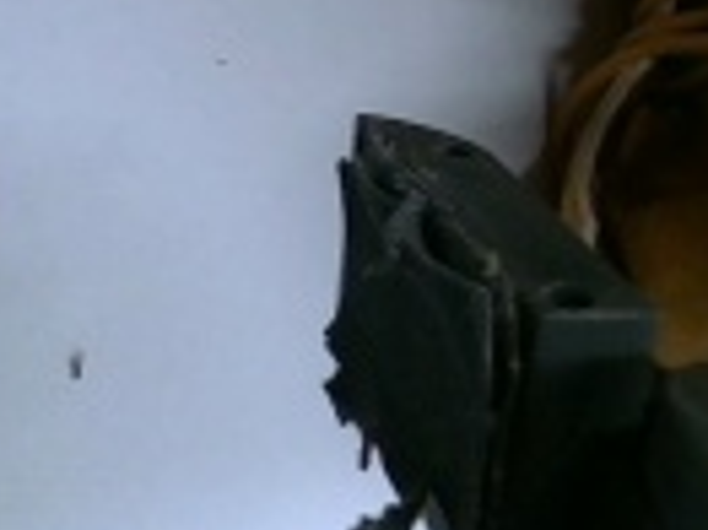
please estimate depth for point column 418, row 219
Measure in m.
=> 0.096 metres
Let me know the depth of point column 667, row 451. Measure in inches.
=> 3.2 inches
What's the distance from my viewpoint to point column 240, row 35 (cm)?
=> 23.4 centimetres
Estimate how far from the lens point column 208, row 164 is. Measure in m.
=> 0.217 metres
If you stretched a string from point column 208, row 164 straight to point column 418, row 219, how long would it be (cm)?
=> 12.5 centimetres
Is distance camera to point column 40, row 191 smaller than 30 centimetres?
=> Yes
